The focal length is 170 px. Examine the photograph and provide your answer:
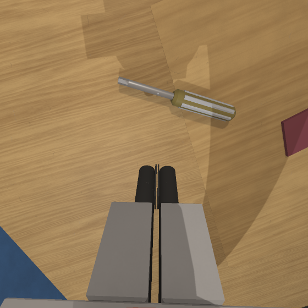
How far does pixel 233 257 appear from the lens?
331mm

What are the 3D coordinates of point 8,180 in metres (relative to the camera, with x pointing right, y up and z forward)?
(-0.171, -0.031, 0.204)

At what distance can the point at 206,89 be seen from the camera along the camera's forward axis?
0.194 m

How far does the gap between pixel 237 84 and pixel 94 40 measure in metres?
0.157

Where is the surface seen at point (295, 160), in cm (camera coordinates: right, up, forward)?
(20.8, -0.9, 25.6)

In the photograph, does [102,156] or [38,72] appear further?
[102,156]

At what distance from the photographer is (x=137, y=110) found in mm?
193

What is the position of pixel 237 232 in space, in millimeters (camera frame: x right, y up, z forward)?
(145, -137, 303)

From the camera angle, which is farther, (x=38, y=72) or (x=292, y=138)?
(x=292, y=138)

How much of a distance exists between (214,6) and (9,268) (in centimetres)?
49.5

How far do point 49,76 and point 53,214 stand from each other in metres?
0.172

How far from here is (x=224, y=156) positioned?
0.234 m

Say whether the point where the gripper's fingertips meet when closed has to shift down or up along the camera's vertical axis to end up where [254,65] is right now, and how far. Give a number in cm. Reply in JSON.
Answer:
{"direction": "up", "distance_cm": 11.0}

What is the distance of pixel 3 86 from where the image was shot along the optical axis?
0.165 meters

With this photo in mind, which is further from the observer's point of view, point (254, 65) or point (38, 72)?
point (254, 65)

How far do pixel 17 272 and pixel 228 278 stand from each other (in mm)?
412

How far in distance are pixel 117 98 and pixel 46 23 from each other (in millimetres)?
84

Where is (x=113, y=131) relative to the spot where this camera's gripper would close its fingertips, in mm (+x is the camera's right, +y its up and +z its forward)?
(-48, 39, 62)

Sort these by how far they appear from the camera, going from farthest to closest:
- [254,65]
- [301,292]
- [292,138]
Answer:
1. [301,292]
2. [292,138]
3. [254,65]

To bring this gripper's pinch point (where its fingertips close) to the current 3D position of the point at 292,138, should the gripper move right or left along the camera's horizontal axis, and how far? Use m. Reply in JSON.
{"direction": "right", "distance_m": 0.184}

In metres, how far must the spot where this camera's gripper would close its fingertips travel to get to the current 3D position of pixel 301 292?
0.578

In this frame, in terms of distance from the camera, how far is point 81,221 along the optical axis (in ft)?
0.798

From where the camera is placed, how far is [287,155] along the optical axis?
0.246 meters

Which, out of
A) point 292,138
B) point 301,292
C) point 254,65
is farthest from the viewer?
point 301,292

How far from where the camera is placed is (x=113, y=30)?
0.160 meters

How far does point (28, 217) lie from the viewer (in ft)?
0.748

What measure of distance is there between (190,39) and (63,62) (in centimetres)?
12.5
